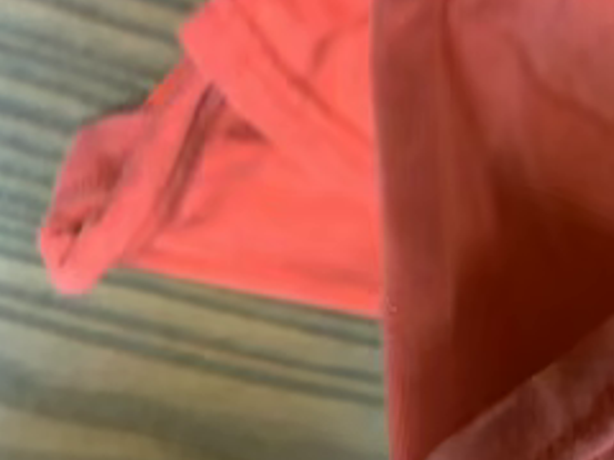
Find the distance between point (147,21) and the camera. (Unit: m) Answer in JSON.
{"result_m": 0.209}

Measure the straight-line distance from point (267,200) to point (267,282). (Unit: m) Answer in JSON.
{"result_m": 0.025}

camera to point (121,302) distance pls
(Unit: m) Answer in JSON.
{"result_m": 0.240}

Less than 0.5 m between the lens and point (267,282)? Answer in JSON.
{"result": true}

